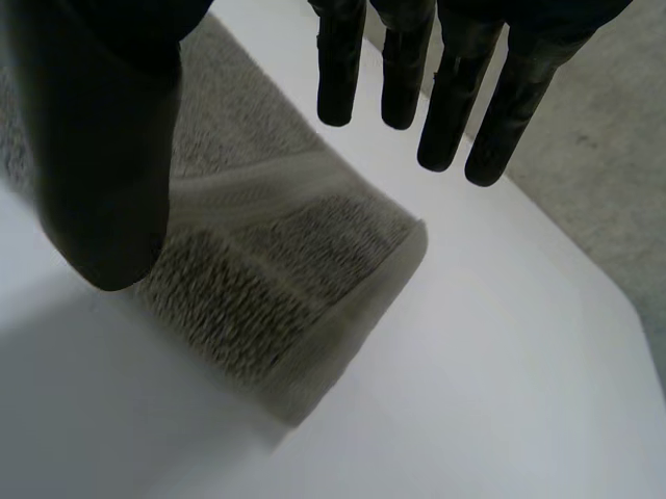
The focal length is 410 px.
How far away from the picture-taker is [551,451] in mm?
247

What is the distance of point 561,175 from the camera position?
59.3 centimetres

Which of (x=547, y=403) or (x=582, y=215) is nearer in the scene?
(x=547, y=403)

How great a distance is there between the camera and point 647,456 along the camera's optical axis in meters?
0.321

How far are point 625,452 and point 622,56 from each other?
0.472 meters

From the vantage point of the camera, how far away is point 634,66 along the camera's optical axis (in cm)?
51.2

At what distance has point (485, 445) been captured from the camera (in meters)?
0.218

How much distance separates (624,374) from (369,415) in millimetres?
343

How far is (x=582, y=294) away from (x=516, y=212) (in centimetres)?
12.8

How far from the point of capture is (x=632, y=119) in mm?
531

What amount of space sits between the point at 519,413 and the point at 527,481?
0.043m

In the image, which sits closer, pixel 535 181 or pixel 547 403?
pixel 547 403

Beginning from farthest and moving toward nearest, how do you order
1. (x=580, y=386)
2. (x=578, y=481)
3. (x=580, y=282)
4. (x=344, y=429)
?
1. (x=580, y=282)
2. (x=580, y=386)
3. (x=578, y=481)
4. (x=344, y=429)

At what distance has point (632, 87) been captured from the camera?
1.707ft

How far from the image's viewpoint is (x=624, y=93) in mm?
526

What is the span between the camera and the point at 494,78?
58.7 cm

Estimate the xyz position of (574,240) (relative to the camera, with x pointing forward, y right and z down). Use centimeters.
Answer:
(61.3, 37.0, -0.8)

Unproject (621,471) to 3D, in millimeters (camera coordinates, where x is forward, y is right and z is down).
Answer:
(283, 204, 157)

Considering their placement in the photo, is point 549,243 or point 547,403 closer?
point 547,403

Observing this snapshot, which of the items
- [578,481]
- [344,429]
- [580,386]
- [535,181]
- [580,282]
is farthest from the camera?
[535,181]

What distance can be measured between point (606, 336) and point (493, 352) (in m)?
0.235

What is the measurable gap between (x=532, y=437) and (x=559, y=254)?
13.23 inches

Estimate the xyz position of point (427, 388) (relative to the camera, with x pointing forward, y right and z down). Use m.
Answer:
(0.220, 0.053, 0.077)
